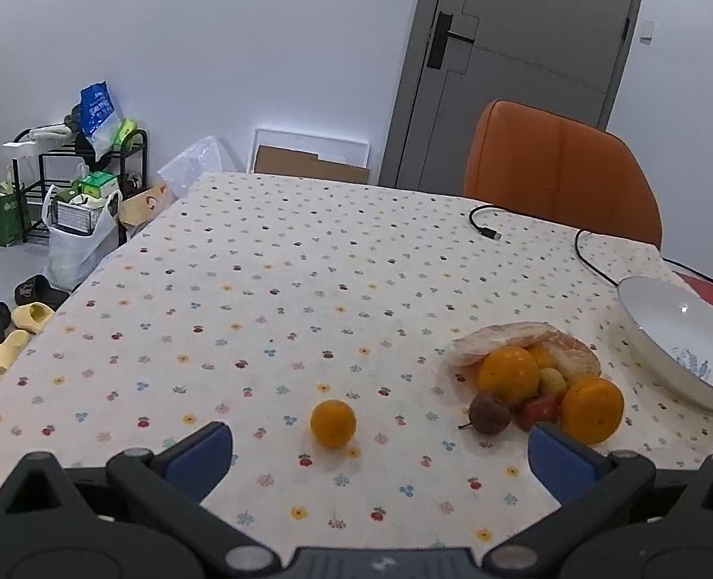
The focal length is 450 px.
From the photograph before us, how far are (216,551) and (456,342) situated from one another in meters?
0.25

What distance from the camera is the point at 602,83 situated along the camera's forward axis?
5.023 feet

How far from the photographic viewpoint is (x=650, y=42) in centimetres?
128.1

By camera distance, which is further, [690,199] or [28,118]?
[28,118]

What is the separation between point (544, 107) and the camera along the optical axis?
1.61 m

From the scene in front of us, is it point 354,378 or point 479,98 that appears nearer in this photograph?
point 354,378

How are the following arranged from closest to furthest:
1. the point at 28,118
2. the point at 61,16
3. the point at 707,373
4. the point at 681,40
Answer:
1. the point at 707,373
2. the point at 681,40
3. the point at 61,16
4. the point at 28,118

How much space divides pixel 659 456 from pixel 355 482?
210 mm

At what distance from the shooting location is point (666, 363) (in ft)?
0.95

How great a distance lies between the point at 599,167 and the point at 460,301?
1.912 ft

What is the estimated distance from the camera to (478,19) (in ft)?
4.75

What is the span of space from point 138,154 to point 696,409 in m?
1.95

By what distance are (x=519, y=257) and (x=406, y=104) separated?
1.33m

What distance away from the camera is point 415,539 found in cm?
18.1

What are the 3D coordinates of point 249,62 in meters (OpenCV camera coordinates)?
(-0.419, -0.876, 1.555)

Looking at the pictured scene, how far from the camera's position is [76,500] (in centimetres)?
6.4

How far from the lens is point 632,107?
1.43 metres

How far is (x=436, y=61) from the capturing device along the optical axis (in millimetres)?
1538

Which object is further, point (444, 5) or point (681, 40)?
point (444, 5)

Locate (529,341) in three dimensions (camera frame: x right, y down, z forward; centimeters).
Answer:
(11.8, 3.5, 29.2)

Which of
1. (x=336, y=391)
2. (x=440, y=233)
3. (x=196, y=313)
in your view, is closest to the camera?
(x=336, y=391)

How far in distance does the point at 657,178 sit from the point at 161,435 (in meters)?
1.62

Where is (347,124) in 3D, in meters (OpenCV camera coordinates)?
(-0.041, -0.647, 1.689)
